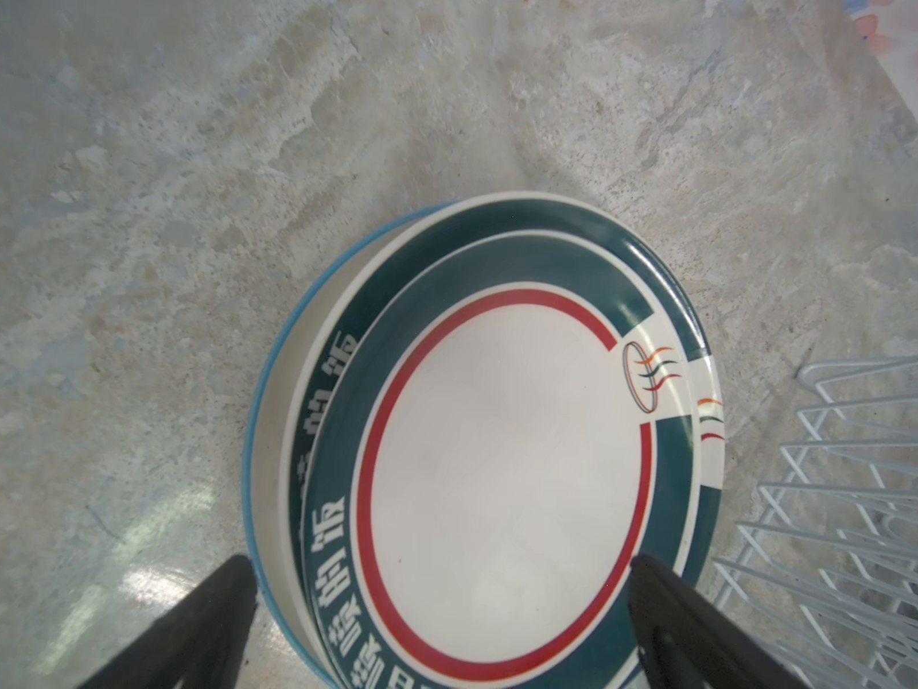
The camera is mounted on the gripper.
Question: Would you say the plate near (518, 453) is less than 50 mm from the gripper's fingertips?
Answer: no

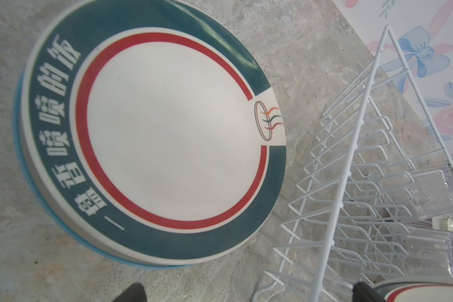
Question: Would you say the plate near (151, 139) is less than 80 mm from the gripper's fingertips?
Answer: no

